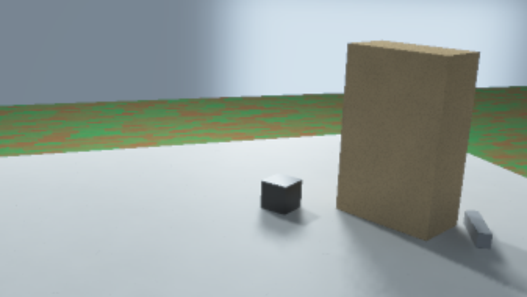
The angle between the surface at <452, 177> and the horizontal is 90 degrees.
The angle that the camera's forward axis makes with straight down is 74 degrees.
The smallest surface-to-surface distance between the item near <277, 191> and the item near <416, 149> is 5 cm.
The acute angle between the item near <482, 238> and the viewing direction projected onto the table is 6 degrees.
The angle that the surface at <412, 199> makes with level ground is 90 degrees.
